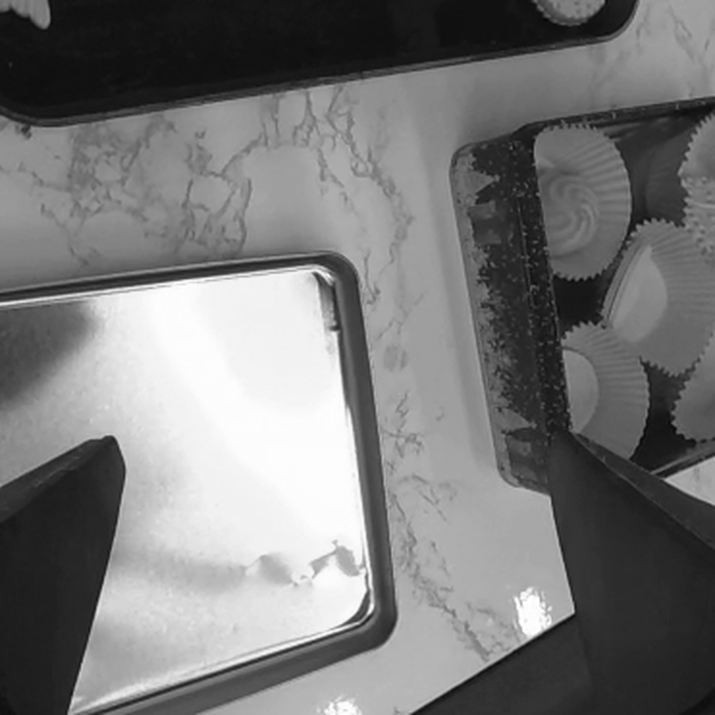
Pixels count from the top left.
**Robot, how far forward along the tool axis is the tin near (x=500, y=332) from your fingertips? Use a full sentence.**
Projected onto the approach axis, the distance from the fingertips to the tin near (x=500, y=332) comes to 148 millimetres.

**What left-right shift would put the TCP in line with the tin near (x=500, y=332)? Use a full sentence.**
The lateral shift required before the jaws line up with the tin near (x=500, y=332) is 75 millimetres to the right.

